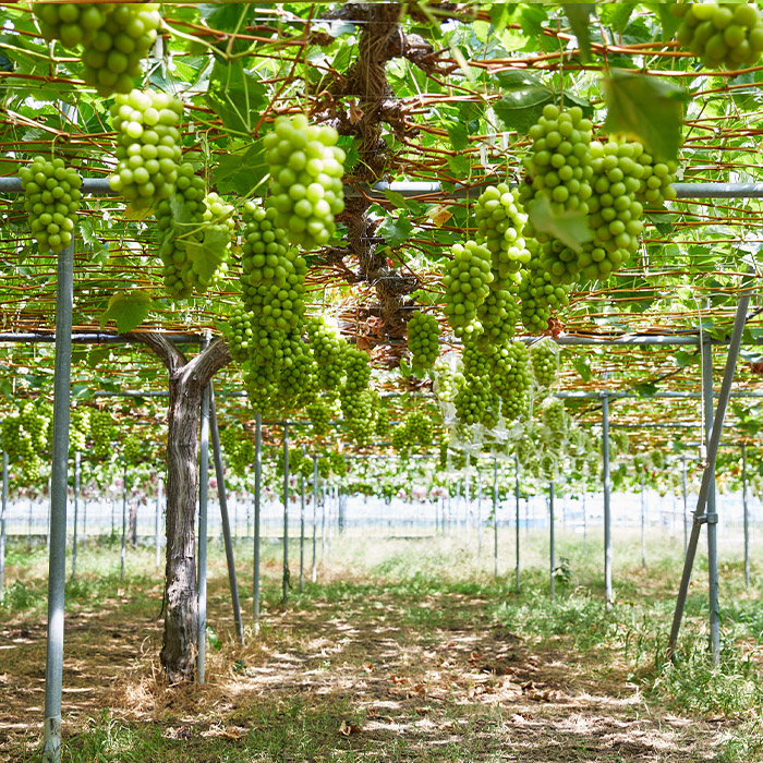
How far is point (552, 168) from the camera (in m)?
1.408
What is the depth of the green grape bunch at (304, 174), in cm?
121.5
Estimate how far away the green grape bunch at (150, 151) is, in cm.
138.6
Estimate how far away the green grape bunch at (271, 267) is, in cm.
190.2
